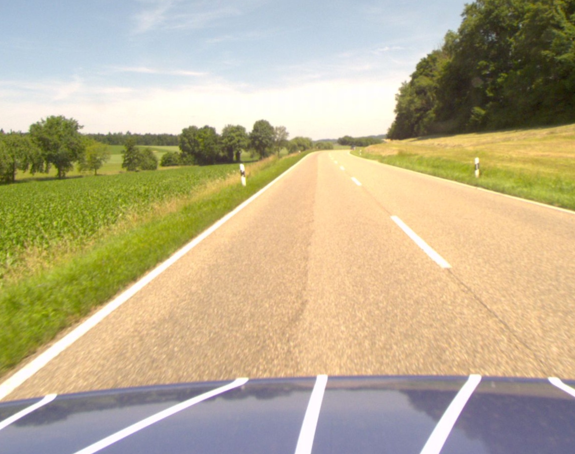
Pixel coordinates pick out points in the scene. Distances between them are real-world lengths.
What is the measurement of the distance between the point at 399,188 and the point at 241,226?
7761 mm

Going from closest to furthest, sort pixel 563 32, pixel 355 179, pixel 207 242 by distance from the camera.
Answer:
1. pixel 207 242
2. pixel 355 179
3. pixel 563 32

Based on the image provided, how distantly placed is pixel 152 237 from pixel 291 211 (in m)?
3.73

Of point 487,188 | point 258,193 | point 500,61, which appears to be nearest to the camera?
point 487,188

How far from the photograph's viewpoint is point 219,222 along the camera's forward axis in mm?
10210

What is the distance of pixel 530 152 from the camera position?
75.6ft

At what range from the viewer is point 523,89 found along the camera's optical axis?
52838 millimetres

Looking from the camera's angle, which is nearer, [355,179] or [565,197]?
[565,197]

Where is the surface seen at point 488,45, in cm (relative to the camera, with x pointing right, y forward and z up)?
(3321, 6780, 2945)

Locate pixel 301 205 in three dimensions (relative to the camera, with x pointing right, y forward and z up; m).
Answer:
(0.49, 12.79, 0.66)

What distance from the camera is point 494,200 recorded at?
11.6 m

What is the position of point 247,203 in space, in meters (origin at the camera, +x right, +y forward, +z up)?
(-1.09, 13.79, 0.78)

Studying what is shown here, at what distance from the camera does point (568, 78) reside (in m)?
43.2

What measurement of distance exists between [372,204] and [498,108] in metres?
58.9

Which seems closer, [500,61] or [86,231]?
[86,231]

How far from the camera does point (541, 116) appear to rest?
49.3m

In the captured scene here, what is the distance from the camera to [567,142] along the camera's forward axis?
79.6ft

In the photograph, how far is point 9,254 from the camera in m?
14.1

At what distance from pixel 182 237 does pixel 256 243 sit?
1.40 m

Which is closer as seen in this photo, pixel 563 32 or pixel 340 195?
pixel 340 195

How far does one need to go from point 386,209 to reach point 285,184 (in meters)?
8.97

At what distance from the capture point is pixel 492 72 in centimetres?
6308

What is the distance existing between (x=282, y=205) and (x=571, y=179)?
9.55 m
